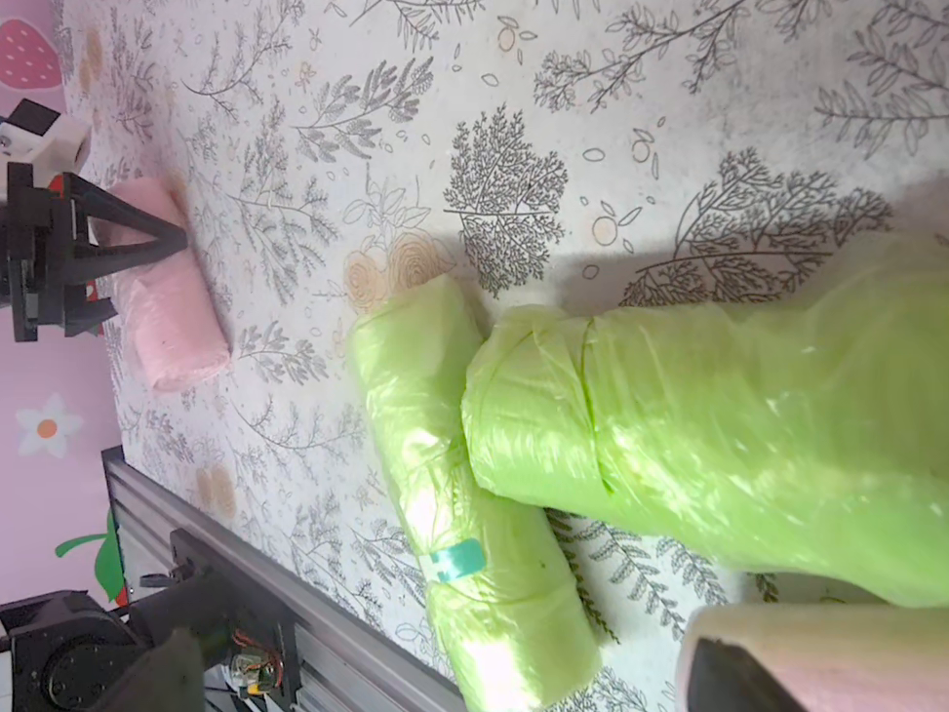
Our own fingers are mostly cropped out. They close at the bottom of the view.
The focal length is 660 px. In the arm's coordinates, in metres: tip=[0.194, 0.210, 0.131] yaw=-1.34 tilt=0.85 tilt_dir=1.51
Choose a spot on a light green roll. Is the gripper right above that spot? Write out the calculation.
Light green roll: at (798, 433)
Where the gripper would land: (699, 504)
Offset right in the picture ≈ 0.019 m
Offset up in the picture ≈ 0.022 m
Picture right, in the arm's axes = (cos(yaw), sin(yaw)) = (cos(-1.34), sin(-1.34)) = (0.229, -0.973)
Picture up, in the arm's axes = (-sin(yaw), cos(yaw)) = (0.973, 0.229)
Move = offset right * picture right + offset up * picture up = 0.019 * (0.229, -0.973) + 0.022 * (0.973, 0.229) = (0.026, -0.013) m
Target = tip + move = (0.194, 0.210) + (0.026, -0.013) = (0.220, 0.197) m
Distance to move = sqrt(0.026^2 + (-0.013)^2) = 0.029 m
Lined up (within 0.02 m)? 0.029 >= 0.02, so no
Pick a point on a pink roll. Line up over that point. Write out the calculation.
Pink roll: at (174, 347)
Where the gripper would land: (699, 504)
Offset right in the picture ≈ -0.363 m
Offset up in the picture ≈ -0.050 m (as if seen from straight overhead; perspective puts the point's pixel above the landing spot)
Picture right, in the arm's axes = (cos(yaw), sin(yaw)) = (cos(-1.34), sin(-1.34)) = (0.229, -0.973)
Picture up, in the arm's axes = (-sin(yaw), cos(yaw)) = (0.973, 0.229)
Move = offset right * picture right + offset up * picture up = -0.363 * (0.229, -0.973) + (-0.050) * (0.973, 0.229) = (-0.132, 0.342) m
Target = tip + move = (0.194, 0.210) + (-0.132, 0.342) = (0.062, 0.552) m
Distance to move = sqrt((-0.132)^2 + 0.342^2) = 0.367 m
Lined up before moving (within 0.02 m)? 0.367 >= 0.02, so no
